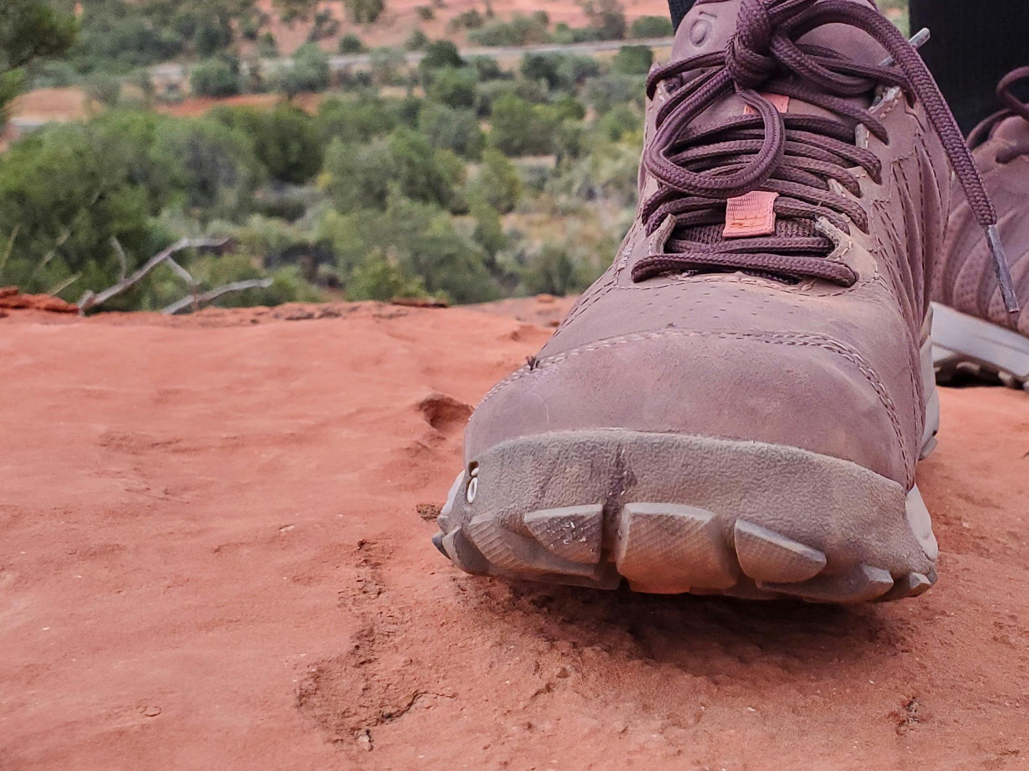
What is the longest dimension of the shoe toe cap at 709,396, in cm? I'd say 8.7 centimetres.
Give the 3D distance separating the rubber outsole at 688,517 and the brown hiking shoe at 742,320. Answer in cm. Somewhere around 5.7 centimetres.
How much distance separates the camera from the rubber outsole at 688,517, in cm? It's roughly 33.3 centimetres from the lens.
